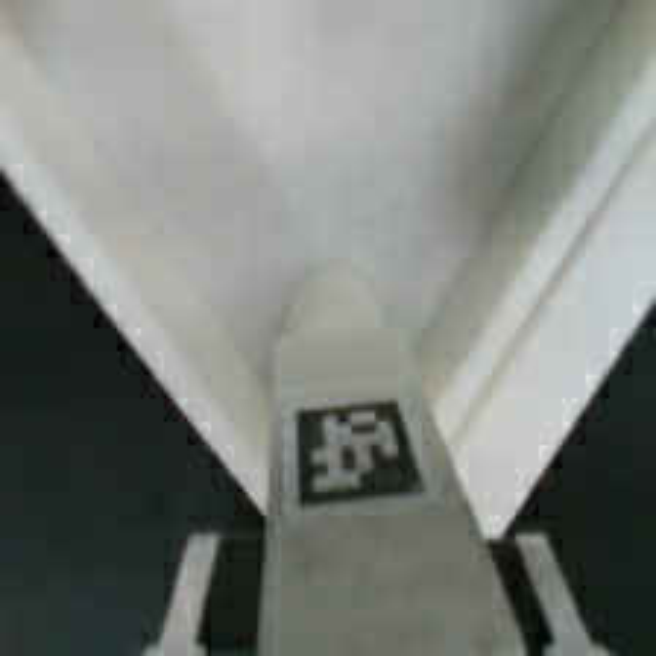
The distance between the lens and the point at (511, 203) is 13.4 centimetres.
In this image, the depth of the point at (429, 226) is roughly 13.9 centimetres.
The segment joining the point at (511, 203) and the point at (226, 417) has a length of 8.7 centimetres.
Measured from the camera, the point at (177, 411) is 15.0 centimetres away.
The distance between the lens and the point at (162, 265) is 13.1 centimetres.
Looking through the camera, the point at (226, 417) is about 12.0 centimetres away.
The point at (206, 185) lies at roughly 13.5 centimetres from the camera.
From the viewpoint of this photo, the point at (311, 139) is 13.4 centimetres away.
